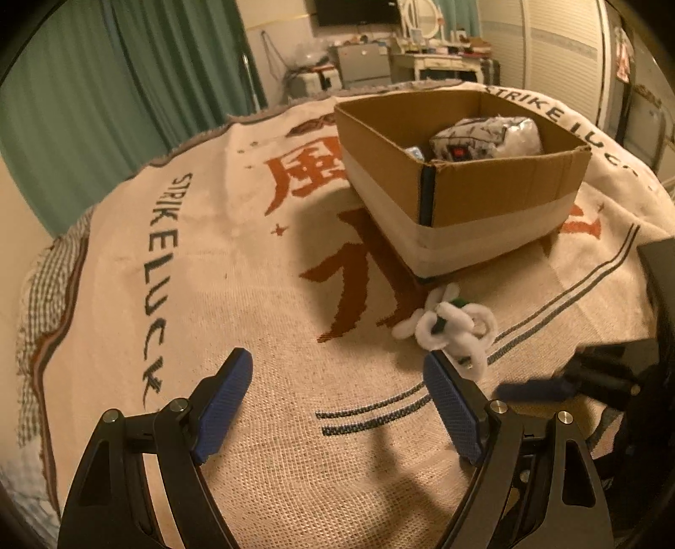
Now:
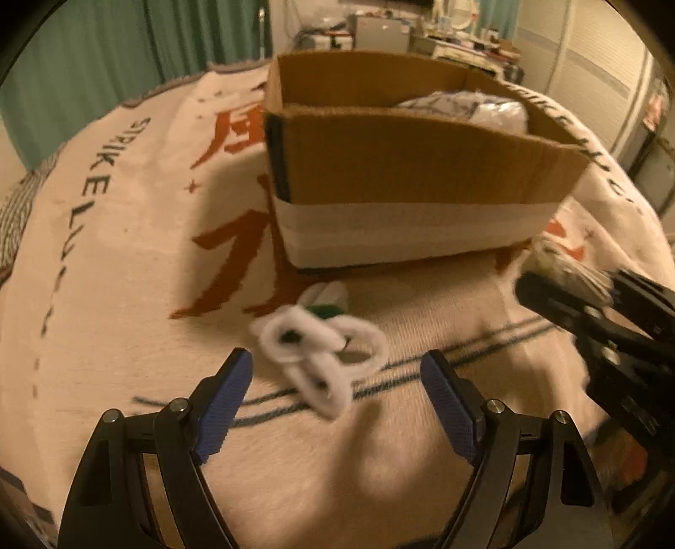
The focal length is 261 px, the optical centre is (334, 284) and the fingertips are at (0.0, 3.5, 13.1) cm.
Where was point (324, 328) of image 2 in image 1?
[464, 314]
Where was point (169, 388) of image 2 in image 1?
[346, 399]
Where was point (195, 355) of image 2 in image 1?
[354, 368]
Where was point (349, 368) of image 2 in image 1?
[481, 342]
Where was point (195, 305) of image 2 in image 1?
[332, 328]
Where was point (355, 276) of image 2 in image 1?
[456, 278]
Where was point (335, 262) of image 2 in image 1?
[452, 267]
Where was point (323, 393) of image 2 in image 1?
[467, 366]
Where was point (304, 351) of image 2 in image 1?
[450, 336]
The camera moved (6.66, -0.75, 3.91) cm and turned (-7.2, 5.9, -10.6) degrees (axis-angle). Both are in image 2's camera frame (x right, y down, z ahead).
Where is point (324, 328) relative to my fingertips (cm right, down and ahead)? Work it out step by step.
Same point in image 1: (464, 314)
Lens distortion: too large to triangulate
Depth by eye ≈ 11.9 cm
Right of the camera = (x - centre x) * depth / focal length = (324 - 334) * 11.9 / 261 = -0.5 cm
Down from the camera = (y - centre y) * depth / focal length = (328 - 284) * 11.9 / 261 = 2.0 cm
From the fingertips = (right, down, depth) - fingertips = (-0.5, 2.0, 11.9) - (0.0, 3.5, 13.1) = (-0.5, -1.5, -1.2) cm
If I closed now, would that point be between the fingertips? maybe
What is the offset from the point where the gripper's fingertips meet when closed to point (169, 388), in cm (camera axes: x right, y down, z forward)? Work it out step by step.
Same point in image 1: (346, 399)
Lens distortion: too large to triangulate
Depth by eye ≈ 11.1 cm
Right of the camera ≈ -8.8 cm
Down from the camera ≈ 5.6 cm
From the fingertips = (right, down, depth) - fingertips = (-8.8, 5.6, 11.1) - (0.0, 3.5, 13.1) = (-8.8, 2.1, -2.0) cm
If I closed now, would that point be between the fingertips? no
